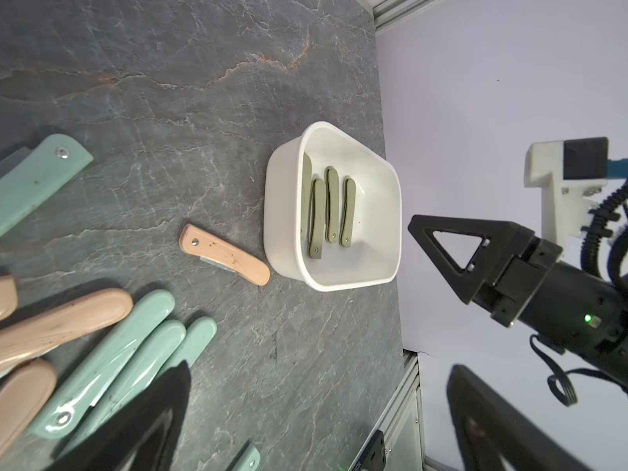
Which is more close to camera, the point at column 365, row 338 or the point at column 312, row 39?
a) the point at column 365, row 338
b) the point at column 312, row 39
b

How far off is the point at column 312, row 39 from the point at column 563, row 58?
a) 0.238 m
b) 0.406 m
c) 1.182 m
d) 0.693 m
b

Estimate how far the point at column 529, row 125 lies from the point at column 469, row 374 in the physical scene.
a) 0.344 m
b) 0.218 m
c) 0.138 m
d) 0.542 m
d

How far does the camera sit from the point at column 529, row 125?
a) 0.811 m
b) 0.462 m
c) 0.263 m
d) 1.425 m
b

